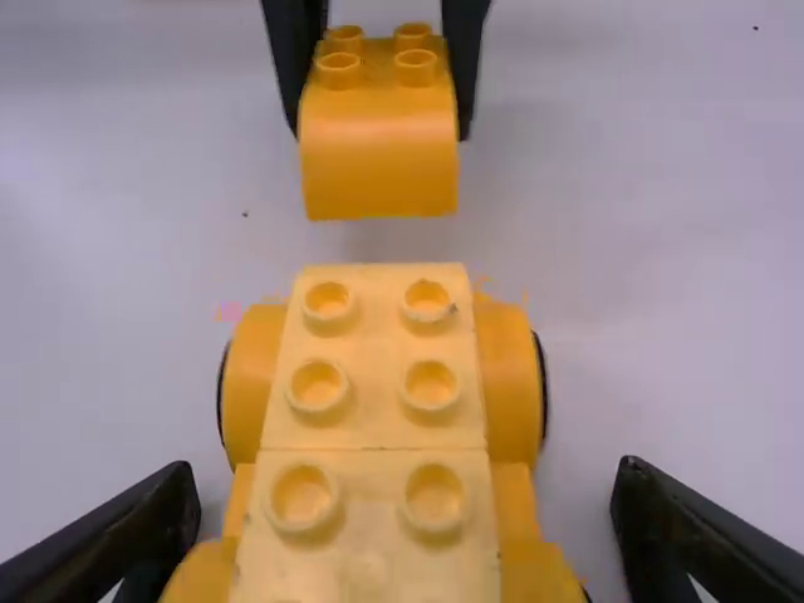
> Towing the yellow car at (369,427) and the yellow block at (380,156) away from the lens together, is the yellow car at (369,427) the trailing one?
yes
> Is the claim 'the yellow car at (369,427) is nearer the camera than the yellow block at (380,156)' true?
yes
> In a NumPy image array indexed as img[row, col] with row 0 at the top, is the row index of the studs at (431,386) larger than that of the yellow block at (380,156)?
yes
